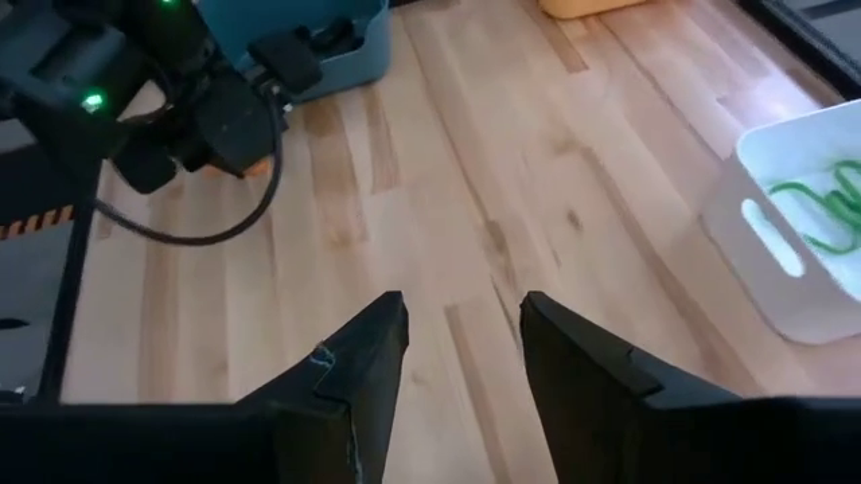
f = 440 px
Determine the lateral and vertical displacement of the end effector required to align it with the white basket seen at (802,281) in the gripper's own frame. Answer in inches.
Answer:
Move 8.5 inches right and 2.4 inches down.
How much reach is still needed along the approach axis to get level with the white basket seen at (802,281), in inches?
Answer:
About 5.5 inches.
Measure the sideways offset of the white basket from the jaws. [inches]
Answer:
Looks like 8.5 inches right.
